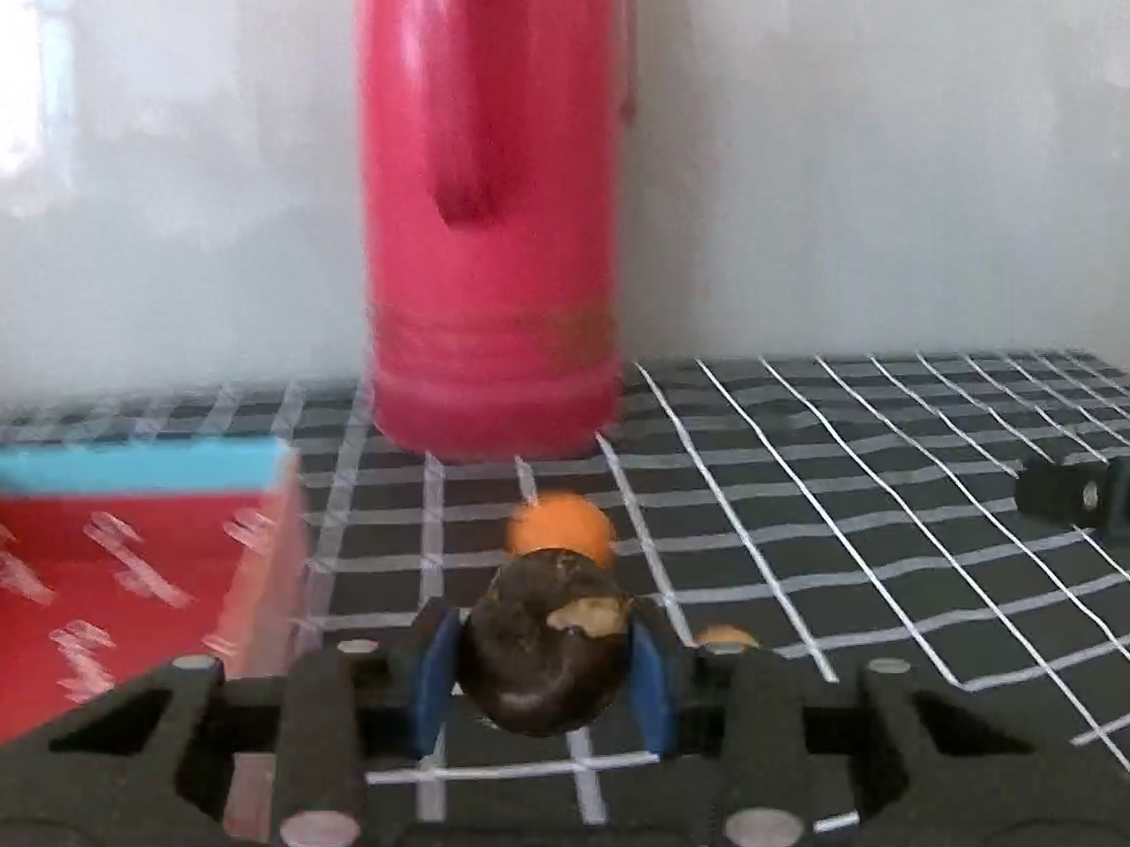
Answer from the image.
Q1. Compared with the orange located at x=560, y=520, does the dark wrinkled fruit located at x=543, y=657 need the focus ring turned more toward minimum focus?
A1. Yes

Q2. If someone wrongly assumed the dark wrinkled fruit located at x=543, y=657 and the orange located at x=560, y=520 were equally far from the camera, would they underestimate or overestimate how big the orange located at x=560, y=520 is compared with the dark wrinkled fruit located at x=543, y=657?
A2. Underestimate

